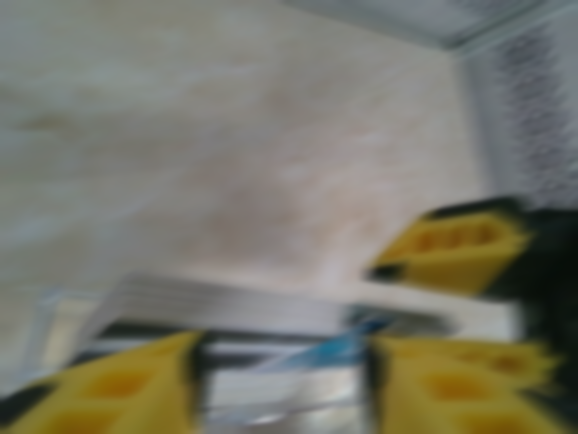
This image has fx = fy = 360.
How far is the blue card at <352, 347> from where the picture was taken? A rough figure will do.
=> 17 centimeters
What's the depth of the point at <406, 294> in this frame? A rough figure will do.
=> 38 centimeters
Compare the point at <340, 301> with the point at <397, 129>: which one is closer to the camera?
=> the point at <340, 301>
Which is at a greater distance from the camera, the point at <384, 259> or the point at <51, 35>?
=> the point at <51, 35>
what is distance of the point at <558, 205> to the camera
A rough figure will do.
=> 58 centimeters
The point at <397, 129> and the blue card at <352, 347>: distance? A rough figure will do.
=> 32 centimeters
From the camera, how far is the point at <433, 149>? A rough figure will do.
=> 47 centimeters
